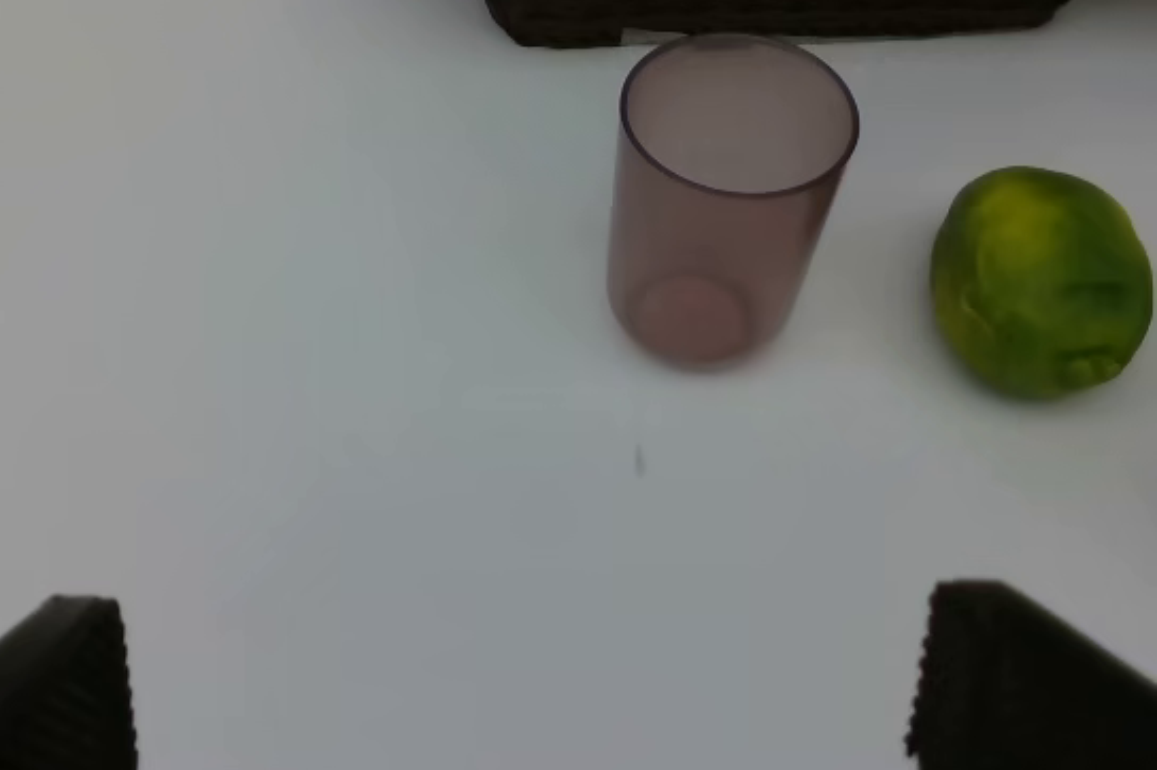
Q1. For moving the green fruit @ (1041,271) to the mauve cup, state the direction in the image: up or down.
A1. up

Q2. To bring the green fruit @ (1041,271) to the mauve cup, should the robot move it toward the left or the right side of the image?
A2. left

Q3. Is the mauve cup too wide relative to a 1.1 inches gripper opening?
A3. yes

